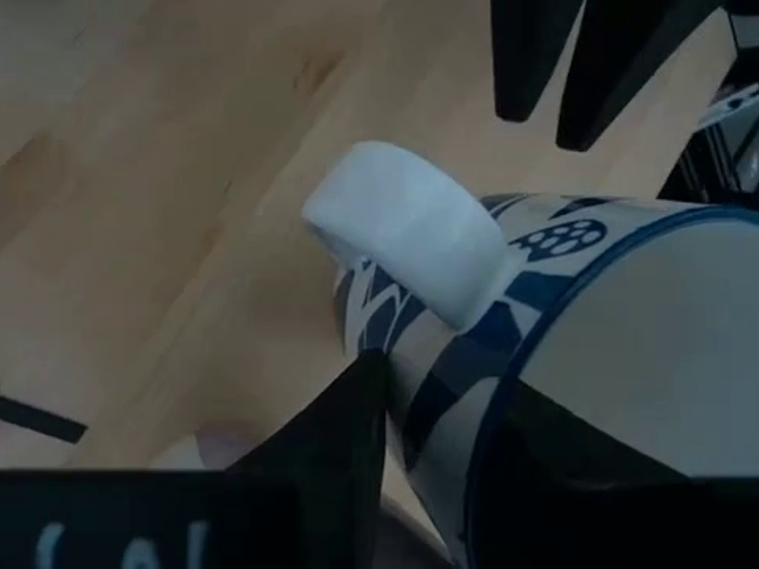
Is the blue floral mug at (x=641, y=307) right of the gripper or left of it?
right
remaining fingertip advance to the blue floral mug (millimeters)?
15 mm
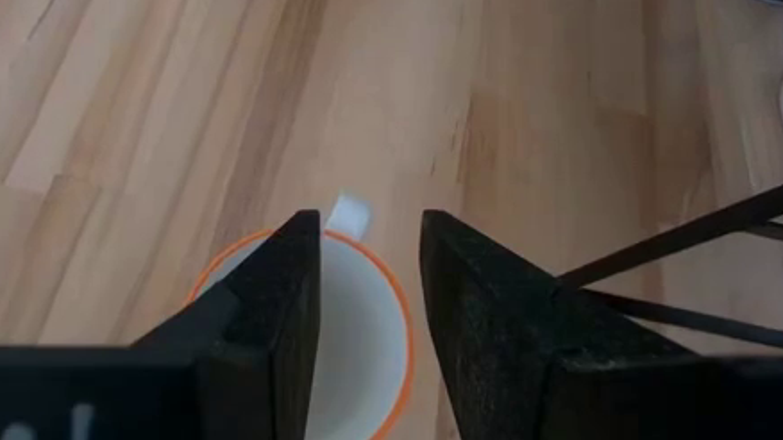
Is the orange lip right of the gripper or left of it?
right
remaining fingertip advance to the orange-rimmed mug (millimeters)?
79 mm
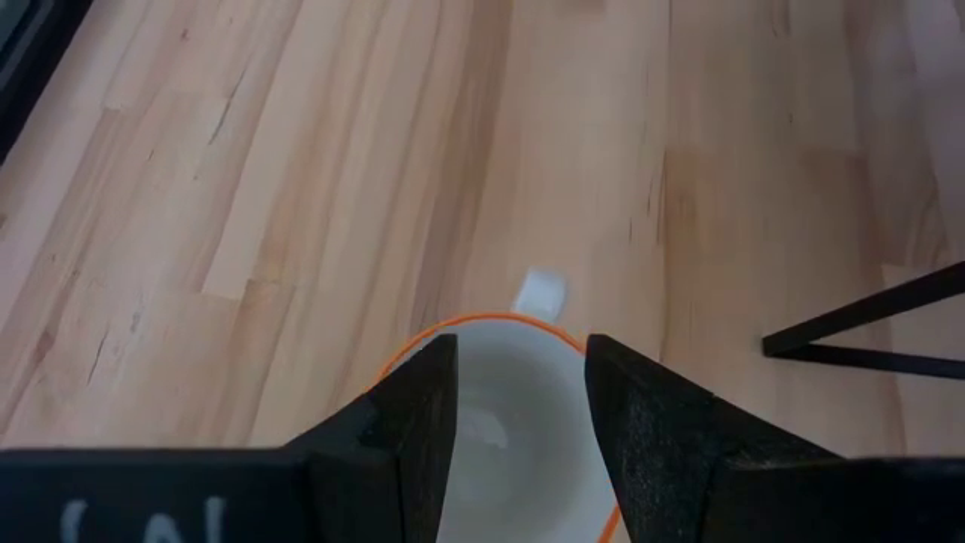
Is the orange lip right of the gripper or left of it?
left
remaining fingertip advance to the orange-rimmed mug (millimeters)?
29 mm
